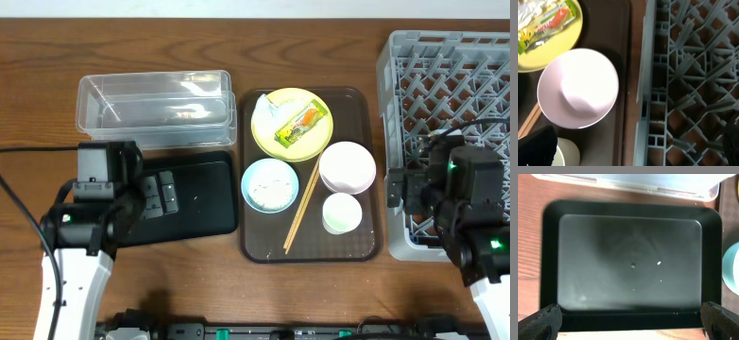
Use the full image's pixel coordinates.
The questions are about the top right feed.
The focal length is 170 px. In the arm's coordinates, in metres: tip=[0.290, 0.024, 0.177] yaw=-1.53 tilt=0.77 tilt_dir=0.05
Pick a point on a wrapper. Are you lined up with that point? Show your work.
Wrapper: pixel (544, 26)
Going straight down, the gripper lands at: (636, 137)
Error right in the image ≈ -0.174 m
Error up in the image ≈ 0.193 m
Image right, in the arm's axes = (cos(yaw), sin(yaw)) = (cos(-1.53), sin(-1.53)) = (0.041, -0.999)
Image up, in the arm's axes = (-sin(yaw), cos(yaw)) = (0.999, 0.041)
Move = error right * image right + error up * image up = -0.174 * (0.041, -0.999) + 0.193 * (0.999, 0.041) = (0.186, 0.182) m
Goal = tip + move = (0.290, 0.024) + (0.186, 0.182) = (0.476, 0.206) m
Distance to move = sqrt(0.186^2 + 0.182^2) = 0.260 m
Lined up (within 0.02 m)? 0.260 >= 0.02, so no
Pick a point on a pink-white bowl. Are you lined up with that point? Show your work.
Pink-white bowl: pixel (578, 88)
Going straight down, the gripper lands at: (636, 137)
Error right in the image ≈ -0.101 m
Error up in the image ≈ 0.078 m
Image right, in the arm's axes = (cos(yaw), sin(yaw)) = (cos(-1.53), sin(-1.53)) = (0.041, -0.999)
Image up, in the arm's axes = (-sin(yaw), cos(yaw)) = (0.999, 0.041)
Move = error right * image right + error up * image up = -0.101 * (0.041, -0.999) + 0.078 * (0.999, 0.041) = (0.074, 0.104) m
Goal = tip + move = (0.290, 0.024) + (0.074, 0.104) = (0.364, 0.128) m
Distance to move = sqrt(0.074^2 + 0.104^2) = 0.128 m
Lined up (within 0.02 m)? 0.128 >= 0.02, so no
